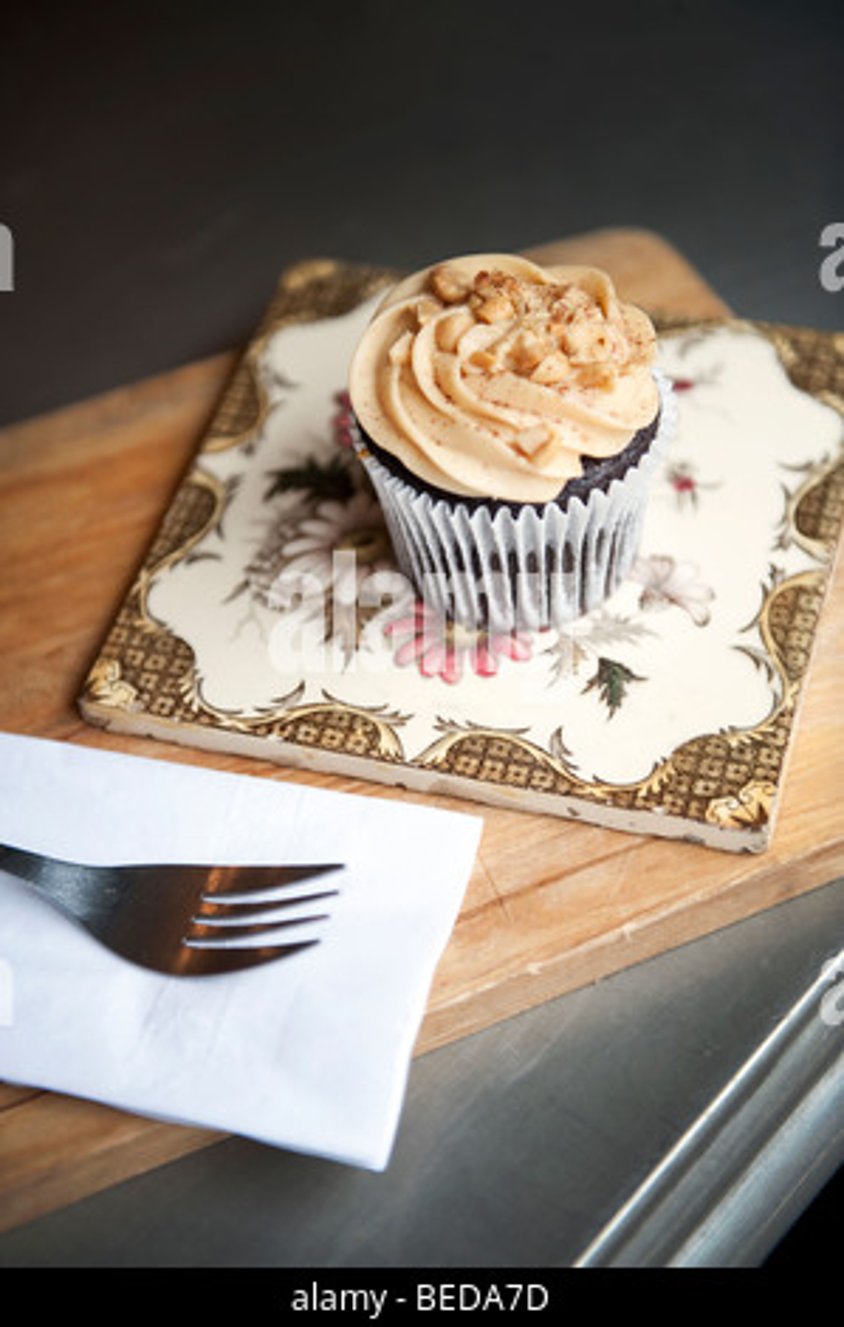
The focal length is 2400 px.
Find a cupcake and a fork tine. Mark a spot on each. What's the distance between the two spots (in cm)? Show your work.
Cupcake: pixel (509, 436), depth ≈ 50.9 cm
Fork tine: pixel (252, 907), depth ≈ 49.9 cm
Difference across the image ≈ 11.3 cm
Depth difference = 50.9 - 49.9 = 1.0 cm
Total distance = sqrt(difference across the image^2 + depth difference^2) = sqrt(11.3^2 + 1.0^2) = 11.3 cm
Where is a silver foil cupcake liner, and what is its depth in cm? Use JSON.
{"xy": [520, 543], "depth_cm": 52.6}
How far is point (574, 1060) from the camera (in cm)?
49.8
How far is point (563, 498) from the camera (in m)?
0.52
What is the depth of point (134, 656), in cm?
55.0
